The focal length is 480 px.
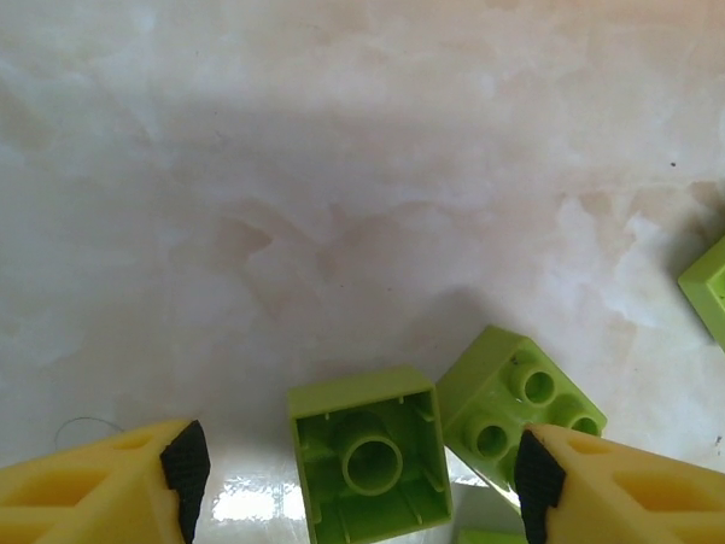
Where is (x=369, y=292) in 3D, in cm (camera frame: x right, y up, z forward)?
(0.2, -0.5, 12.2)

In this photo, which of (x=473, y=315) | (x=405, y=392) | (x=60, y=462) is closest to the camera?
(x=60, y=462)

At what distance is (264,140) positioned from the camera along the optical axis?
0.380 ft

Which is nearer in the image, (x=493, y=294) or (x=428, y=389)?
(x=428, y=389)

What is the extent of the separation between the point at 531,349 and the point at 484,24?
8.5 centimetres

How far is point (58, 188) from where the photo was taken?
0.353ft

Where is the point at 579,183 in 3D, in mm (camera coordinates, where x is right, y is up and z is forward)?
(60, 25, 132)

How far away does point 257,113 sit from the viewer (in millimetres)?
115

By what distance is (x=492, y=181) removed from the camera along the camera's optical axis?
12.7cm

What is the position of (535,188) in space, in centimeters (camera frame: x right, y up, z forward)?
(4.7, 2.3, 13.0)

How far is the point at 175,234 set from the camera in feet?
0.37

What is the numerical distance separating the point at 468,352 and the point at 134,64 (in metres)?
0.11

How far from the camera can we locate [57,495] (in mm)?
71

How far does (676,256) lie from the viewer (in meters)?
0.14

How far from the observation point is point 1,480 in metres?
0.07

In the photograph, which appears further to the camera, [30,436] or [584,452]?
[30,436]

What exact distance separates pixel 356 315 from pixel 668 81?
112mm

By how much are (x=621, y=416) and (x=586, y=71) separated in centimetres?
9.9

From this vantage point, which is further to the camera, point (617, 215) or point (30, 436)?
point (617, 215)

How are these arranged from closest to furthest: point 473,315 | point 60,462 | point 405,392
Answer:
point 60,462, point 405,392, point 473,315

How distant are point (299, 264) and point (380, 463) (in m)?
0.05

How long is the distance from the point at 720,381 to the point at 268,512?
0.14 meters

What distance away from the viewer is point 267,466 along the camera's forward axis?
0.12m
